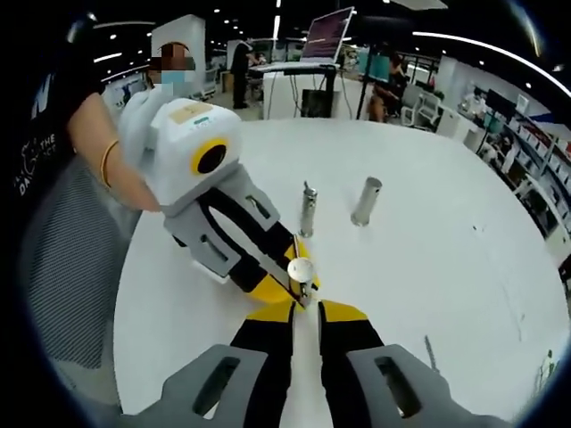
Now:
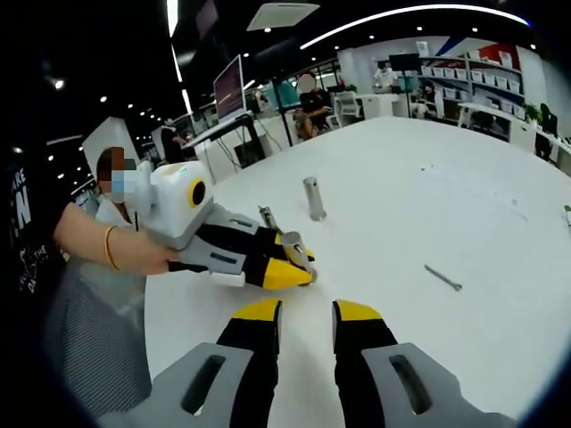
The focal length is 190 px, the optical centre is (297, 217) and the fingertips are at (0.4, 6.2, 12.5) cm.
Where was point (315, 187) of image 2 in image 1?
[375, 193]
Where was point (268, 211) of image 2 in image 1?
[313, 197]
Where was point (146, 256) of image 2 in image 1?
[138, 196]
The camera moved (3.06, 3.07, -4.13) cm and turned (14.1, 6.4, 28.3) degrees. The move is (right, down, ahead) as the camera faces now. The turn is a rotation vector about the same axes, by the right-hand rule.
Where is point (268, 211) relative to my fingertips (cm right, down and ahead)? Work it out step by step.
Same point in image 1: (313, 197)
Lens distortion: small
With the camera's turn undone = (313, 197) rotated by (-14.1, -6.4, -28.3) degrees = (292, 242)
Parallax in y = 242 − 211 = 31 px
Pixels from centre = 242 − 217 = 25 px
Depth = (focal length × move down − pixels from centre × move ahead) / parallax = (190 × 3.07 − 25 × (-4.13)) / 31 = (583.3 − (-103.25)) / 31 = 686.55 / 31 = 22.1 cm
Right of the camera = (x − centre x) × depth / focal length = (268 − 297) × 22.1 / 190 = -3.4 cm
Down from the camera = (y − centre y) × depth / focal length = (211 − 217) × 22.1 / 190 = -0.7 cm
Offset = (right, down, depth) − fingertips = (-3.4, -0.7, 22.1) − (0.4, 6.2, 12.5) = (-3.8, -6.9, 9.6) cm
If I closed now, would that point be between the fingertips? no
